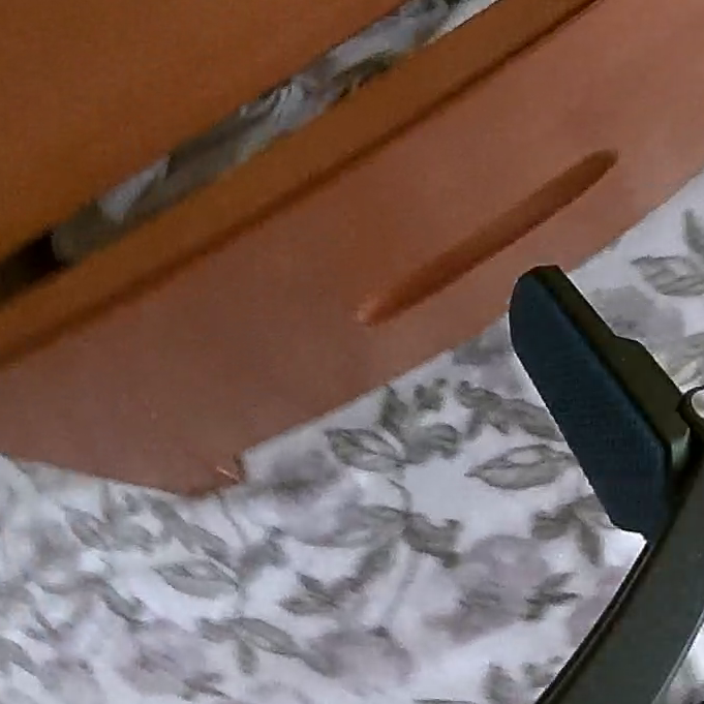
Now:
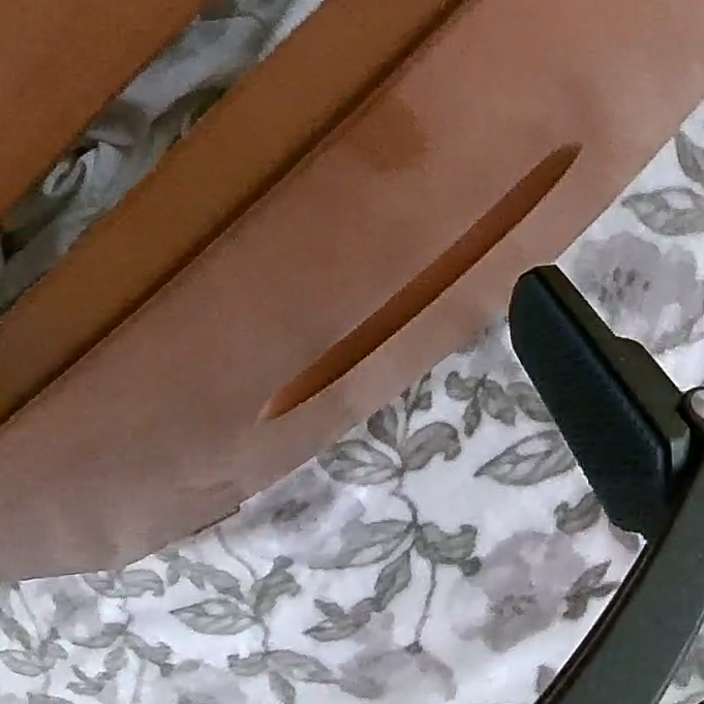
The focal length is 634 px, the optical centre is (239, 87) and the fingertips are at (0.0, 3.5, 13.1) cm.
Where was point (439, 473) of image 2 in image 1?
[436, 469]
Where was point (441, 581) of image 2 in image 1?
[420, 570]
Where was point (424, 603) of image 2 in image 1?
[399, 588]
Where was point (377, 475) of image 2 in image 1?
[381, 463]
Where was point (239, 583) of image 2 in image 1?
[227, 548]
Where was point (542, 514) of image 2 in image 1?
[520, 519]
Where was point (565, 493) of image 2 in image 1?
[546, 502]
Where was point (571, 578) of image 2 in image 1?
[534, 582]
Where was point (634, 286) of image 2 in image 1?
[630, 332]
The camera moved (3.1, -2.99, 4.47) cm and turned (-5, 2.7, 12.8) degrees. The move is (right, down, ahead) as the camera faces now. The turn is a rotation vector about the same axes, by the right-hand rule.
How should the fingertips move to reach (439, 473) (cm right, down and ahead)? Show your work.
In image 1: (436, 469)
Lens distortion: too large to triangulate
Depth by eye: about 22.1 cm
Right of the camera: about 8.4 cm
Down from the camera: about 16.3 cm
From the fingertips = (right, down, depth) - fingertips = (8.4, 16.3, 22.1) - (0.0, 3.5, 13.1) = (8.4, 12.8, 9.0) cm
Between the fingers? no
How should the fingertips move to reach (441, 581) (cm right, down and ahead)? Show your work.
In image 1: (420, 570)
Lens distortion: too large to triangulate
Depth by eye: about 19.5 cm
Right of the camera: about 8.5 cm
Down from the camera: about 20.7 cm
From the fingertips = (right, down, depth) - fingertips = (8.5, 20.7, 19.5) - (0.0, 3.5, 13.1) = (8.5, 17.2, 6.4) cm
Between the fingers? no
